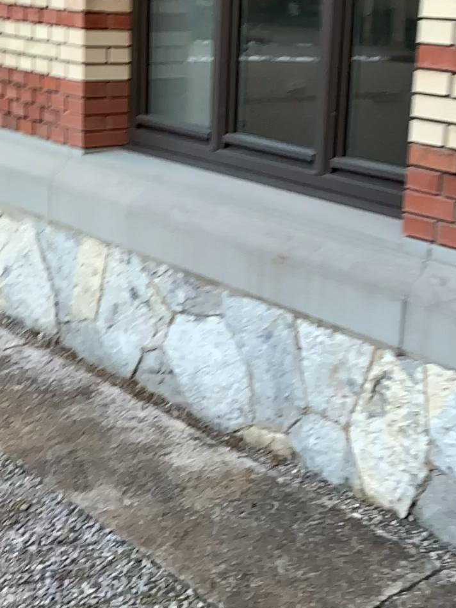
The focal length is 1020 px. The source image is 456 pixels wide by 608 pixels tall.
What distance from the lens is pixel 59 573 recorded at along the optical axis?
2.80 metres

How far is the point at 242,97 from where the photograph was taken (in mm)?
3800

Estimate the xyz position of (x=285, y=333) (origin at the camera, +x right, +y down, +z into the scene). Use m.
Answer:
(0.19, 0.09, 3.31)

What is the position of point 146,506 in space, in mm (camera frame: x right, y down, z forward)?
(-246, 606, 3139)

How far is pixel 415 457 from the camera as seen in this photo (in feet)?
9.80

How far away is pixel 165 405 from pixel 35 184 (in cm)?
117

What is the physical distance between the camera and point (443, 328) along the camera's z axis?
2825mm

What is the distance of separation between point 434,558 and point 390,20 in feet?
5.44

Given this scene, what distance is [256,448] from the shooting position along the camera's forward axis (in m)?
3.49

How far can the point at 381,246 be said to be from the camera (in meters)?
3.04

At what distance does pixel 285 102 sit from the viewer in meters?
3.63

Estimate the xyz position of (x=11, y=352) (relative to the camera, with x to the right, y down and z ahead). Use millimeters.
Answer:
(-894, 197, 4263)

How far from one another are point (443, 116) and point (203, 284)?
1150 millimetres

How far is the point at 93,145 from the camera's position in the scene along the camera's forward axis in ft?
14.1

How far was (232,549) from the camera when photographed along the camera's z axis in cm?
292
